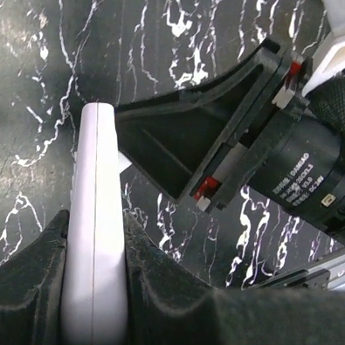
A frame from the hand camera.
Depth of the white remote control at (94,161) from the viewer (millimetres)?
136 millimetres
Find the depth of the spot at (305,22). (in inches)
19 inches
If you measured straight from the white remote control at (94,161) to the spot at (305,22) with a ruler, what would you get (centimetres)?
43 centimetres
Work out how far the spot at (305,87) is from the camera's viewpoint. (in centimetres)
20 centimetres
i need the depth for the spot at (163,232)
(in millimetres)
396 millimetres
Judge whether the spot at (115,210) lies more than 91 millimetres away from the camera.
yes
